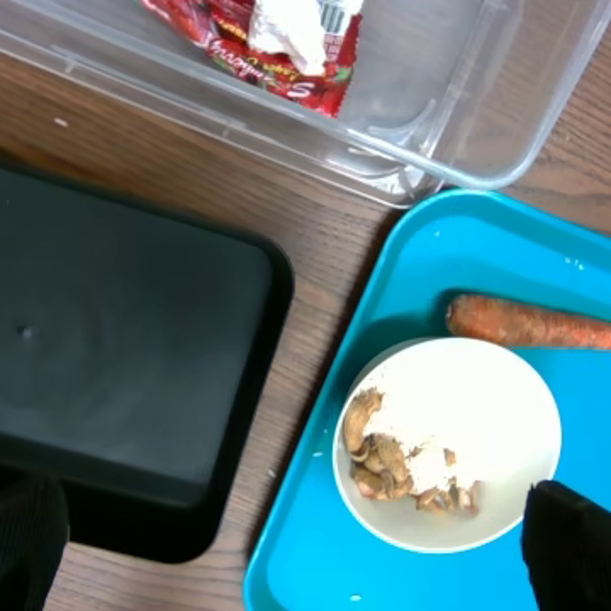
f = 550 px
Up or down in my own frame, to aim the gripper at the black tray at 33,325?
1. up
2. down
2.

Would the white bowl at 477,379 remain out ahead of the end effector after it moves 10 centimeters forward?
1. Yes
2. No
1.

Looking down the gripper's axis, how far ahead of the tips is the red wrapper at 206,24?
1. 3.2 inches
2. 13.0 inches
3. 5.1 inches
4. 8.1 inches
4.

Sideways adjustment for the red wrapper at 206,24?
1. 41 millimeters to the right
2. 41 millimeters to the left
2.

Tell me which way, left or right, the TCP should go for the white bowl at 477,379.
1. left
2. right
2.

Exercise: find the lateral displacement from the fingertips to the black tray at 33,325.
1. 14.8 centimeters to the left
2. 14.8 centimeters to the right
1.

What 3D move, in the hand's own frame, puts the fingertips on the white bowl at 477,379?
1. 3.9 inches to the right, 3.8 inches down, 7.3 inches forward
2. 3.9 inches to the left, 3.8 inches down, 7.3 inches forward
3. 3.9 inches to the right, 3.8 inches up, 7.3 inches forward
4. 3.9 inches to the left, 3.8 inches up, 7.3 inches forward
1.

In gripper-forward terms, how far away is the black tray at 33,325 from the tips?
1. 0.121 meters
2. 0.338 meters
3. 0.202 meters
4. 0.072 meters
3.

